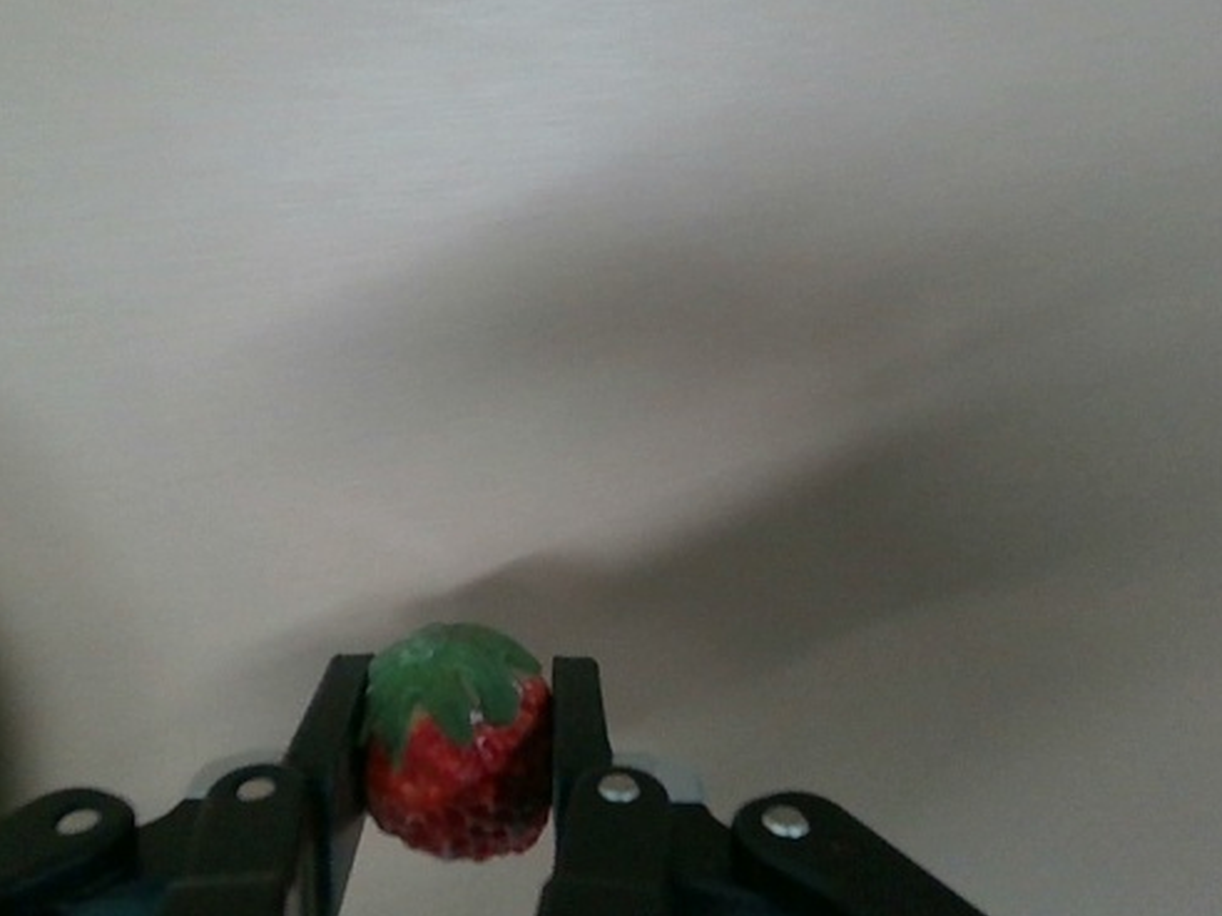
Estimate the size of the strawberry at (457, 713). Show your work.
Real span ≈ 3.2 cm
Opposite edges: (457, 626), (457, 857)
Span in pixels = 857 − 626 = 231 px
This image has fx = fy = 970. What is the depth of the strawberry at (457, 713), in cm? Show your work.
Depth = focal length × real span / span in pixels = 970 × 3.2 / 231 = 13.4 cm
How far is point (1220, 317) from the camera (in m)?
0.161
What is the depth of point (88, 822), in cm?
10.7
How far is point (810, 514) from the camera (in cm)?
17.5
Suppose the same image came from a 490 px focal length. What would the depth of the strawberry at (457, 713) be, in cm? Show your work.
Depth = focal length × real span / span in pixels = 490 × 3.2 / 231 = 6.8 cm
